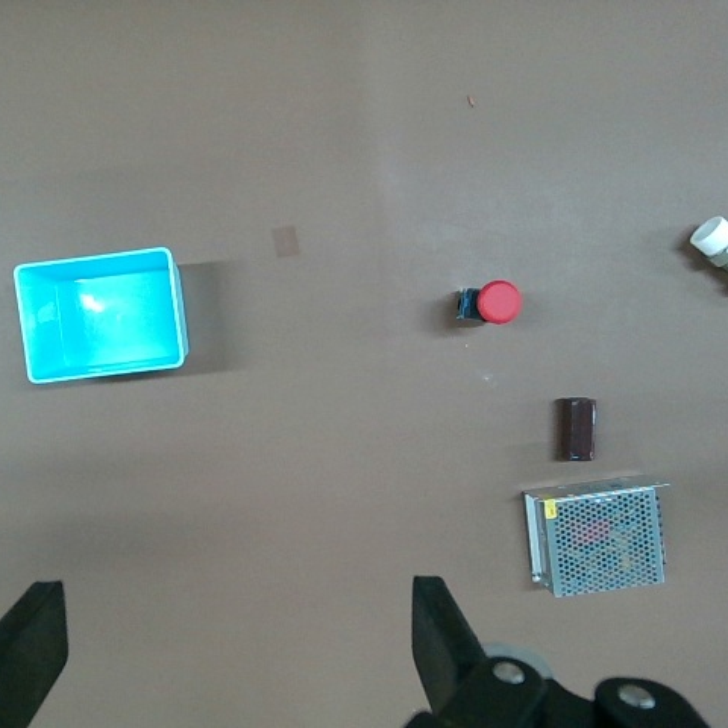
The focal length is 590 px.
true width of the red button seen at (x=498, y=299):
4.0 cm
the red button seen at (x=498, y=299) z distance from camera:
52.6 cm
